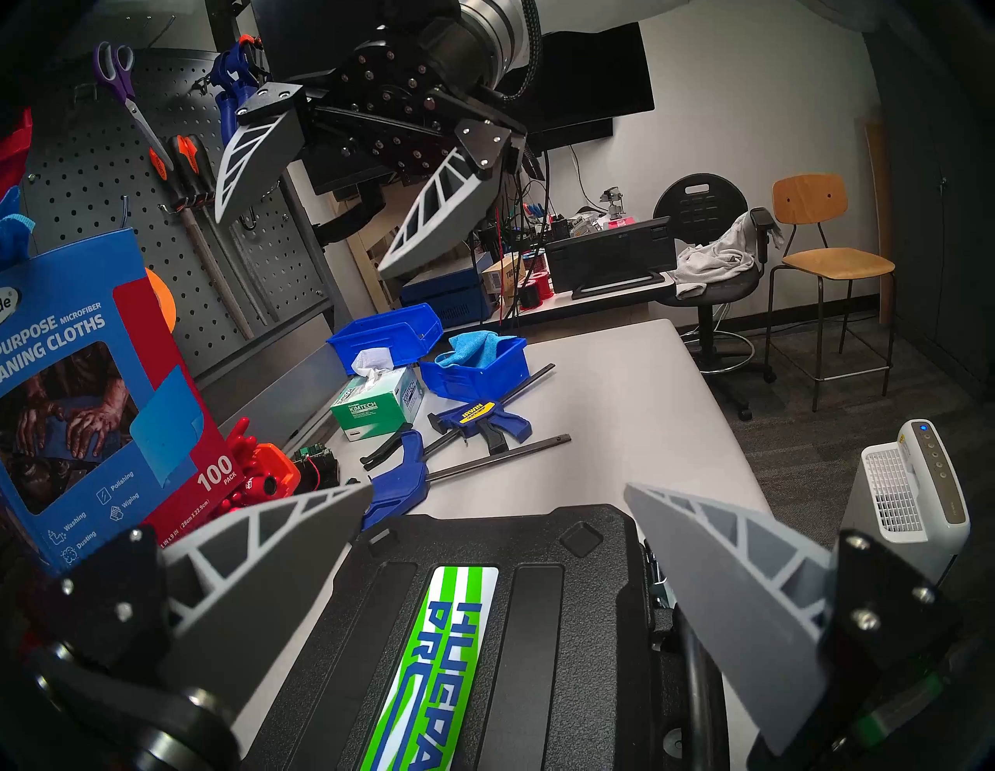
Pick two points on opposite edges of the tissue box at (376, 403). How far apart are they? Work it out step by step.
Real span ≈ 16.0 cm
Edges: (332, 412), (423, 394)
Span in pixels = √((423 − 332)² + (412 − 394)²) = 93 px
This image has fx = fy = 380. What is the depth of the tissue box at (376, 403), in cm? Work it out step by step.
Distance from the camera = focal length × real span / span in pixels = 380 × 16.0 / 93 = 65.4 cm
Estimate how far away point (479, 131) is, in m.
0.166
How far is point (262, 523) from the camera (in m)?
0.076
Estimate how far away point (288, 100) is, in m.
0.166
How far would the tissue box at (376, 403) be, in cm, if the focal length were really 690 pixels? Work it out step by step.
Distance from the camera = focal length × real span / span in pixels = 690 × 16.0 / 93 = 118.7 cm
